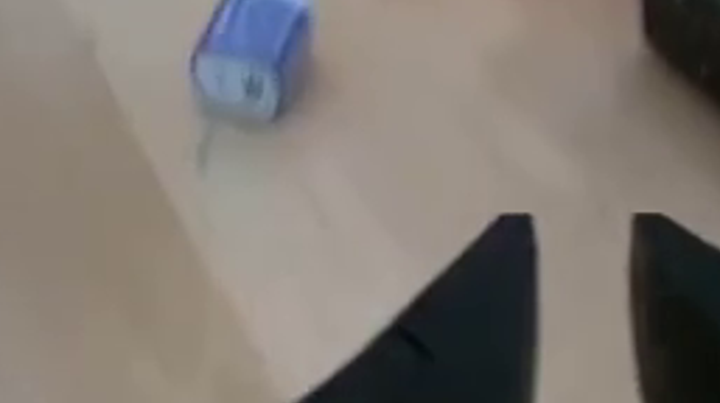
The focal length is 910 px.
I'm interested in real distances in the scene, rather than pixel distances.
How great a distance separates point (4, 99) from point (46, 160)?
0.102 ft

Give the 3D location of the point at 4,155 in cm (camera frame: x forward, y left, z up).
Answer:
(28.9, 10.5, 1.5)

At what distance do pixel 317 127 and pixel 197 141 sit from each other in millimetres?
37

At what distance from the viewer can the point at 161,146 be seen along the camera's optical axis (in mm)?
288

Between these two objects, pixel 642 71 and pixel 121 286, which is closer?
pixel 121 286

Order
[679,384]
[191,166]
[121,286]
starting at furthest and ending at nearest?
[191,166]
[121,286]
[679,384]

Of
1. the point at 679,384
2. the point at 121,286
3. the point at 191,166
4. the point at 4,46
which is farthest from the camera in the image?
the point at 4,46

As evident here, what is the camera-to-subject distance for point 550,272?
256mm

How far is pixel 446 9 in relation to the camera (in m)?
0.32

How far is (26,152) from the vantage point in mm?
290

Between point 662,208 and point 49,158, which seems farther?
point 49,158

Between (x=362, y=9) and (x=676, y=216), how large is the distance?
13.2cm

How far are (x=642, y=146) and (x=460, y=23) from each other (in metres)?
0.08

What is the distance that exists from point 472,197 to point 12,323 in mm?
128

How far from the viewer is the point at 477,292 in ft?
0.27

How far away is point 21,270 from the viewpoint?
0.27m

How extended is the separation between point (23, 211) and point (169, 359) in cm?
6.7

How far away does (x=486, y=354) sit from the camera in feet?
0.23

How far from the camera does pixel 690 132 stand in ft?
0.93

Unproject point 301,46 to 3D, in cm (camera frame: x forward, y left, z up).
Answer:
(29.2, 1.8, 5.0)

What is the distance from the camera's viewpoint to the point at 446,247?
0.861ft

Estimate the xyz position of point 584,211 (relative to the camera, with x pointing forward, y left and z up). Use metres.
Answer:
(0.268, -0.068, -0.003)

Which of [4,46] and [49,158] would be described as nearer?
[49,158]
